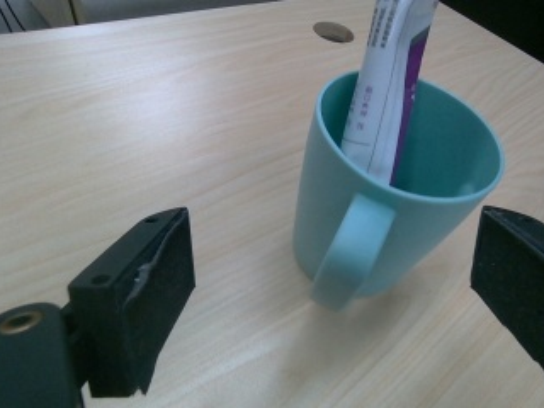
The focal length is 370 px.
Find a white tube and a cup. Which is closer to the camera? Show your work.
White tube: pixel (383, 97), depth ≈ 16.5 cm
Cup: pixel (371, 225), depth ≈ 13.4 cm
Comparison: 13.4 < 16.5
Answer: cup
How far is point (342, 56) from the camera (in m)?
0.40
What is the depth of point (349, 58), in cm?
39.4
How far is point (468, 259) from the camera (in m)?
0.25
